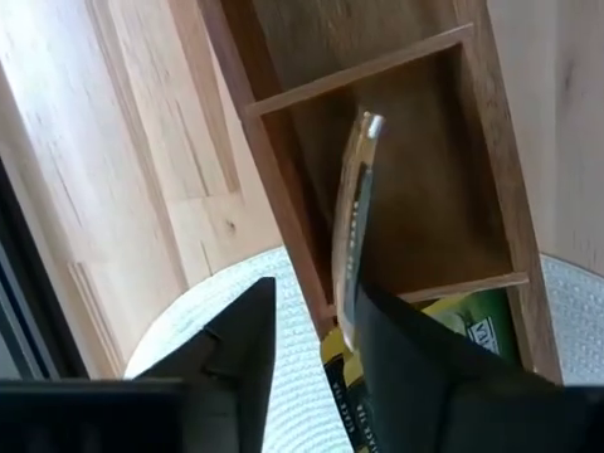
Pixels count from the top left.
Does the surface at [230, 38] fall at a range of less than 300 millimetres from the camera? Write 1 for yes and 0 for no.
1
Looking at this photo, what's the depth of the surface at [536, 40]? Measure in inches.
~6.0 inches
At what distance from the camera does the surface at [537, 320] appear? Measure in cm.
~13.5 centimetres
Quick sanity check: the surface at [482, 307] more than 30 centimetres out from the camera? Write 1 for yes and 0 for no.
0
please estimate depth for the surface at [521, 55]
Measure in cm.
~15.4 centimetres
